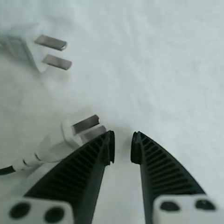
What's the camera depth reading for point (101, 126)? I need it in inches. Format: JSON
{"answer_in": 5.6}
For this image, determine the depth of the worktop at (198, 60). I need it in inches. Format: JSON
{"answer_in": 5.5}
the depth at point (148, 92)? I need it in inches. Format: JSON
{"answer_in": 5.6}
How far is point (46, 122) from where the picture was taken? I need it in inches. Format: JSON
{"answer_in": 5.9}
Need depth of point (102, 71) from the camera. I need it in inches. Format: JSON
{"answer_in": 5.6}
Estimate the distance from the camera to point (140, 52). I need it in inches. Format: JSON
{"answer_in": 5.5}
What depth would a depth sensor at the camera report for point (17, 50)? I need it in inches. Format: JSON
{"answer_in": 5.2}
Give me the depth of point (130, 56). I need it in inches. Format: JSON
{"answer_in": 5.5}
